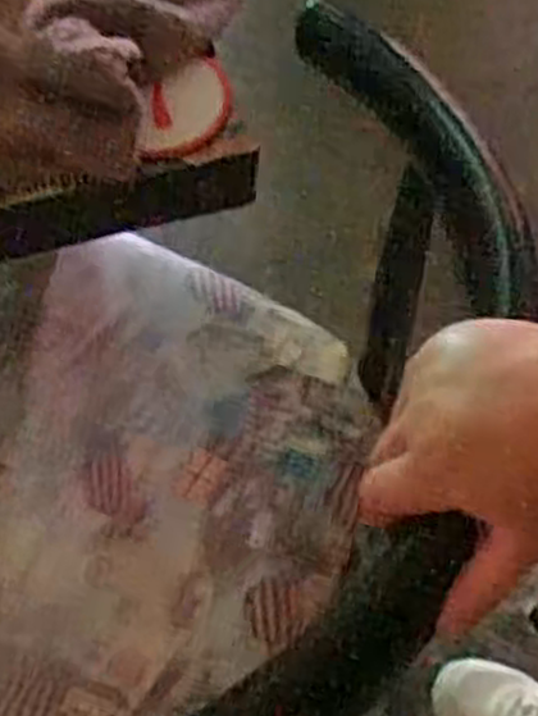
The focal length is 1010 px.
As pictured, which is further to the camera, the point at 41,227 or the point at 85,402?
the point at 85,402

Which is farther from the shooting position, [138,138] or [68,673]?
[68,673]

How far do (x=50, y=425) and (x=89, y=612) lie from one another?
14.1 centimetres

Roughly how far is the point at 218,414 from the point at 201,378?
1.30 inches

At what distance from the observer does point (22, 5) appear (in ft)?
1.691

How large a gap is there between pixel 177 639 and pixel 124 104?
369 mm

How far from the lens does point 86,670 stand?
0.675 m

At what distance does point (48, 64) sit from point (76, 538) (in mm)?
357

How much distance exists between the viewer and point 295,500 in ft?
2.431

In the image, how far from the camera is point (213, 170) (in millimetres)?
532

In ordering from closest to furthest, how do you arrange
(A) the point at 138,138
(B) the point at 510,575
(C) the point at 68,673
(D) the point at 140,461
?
(B) the point at 510,575 → (A) the point at 138,138 → (C) the point at 68,673 → (D) the point at 140,461

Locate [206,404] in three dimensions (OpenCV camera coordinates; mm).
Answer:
(-47, 35, 772)

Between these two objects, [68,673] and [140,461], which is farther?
[140,461]

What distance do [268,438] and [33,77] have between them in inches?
14.05

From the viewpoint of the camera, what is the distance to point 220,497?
0.736 metres

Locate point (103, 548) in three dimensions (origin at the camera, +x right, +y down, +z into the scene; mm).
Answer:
(-117, 134, 716)

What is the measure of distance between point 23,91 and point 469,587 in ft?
1.033

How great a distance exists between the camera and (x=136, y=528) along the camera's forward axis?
72.4cm

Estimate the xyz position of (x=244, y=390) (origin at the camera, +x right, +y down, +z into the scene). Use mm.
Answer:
(-19, 25, 783)

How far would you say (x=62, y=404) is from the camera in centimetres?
76.1

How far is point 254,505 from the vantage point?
73.4 centimetres

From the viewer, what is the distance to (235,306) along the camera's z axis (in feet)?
2.730

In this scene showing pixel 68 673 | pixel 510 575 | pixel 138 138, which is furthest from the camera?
pixel 68 673
